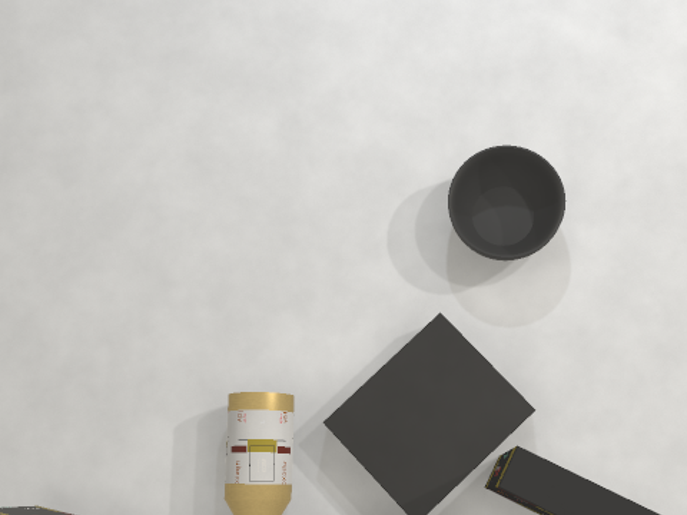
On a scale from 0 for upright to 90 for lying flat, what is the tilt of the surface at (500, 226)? ~90°
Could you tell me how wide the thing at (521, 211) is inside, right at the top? ~9.8cm
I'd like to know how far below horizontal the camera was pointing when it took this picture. ~74°
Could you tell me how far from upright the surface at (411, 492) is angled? ~90°
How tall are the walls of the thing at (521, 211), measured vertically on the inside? ~4.4cm
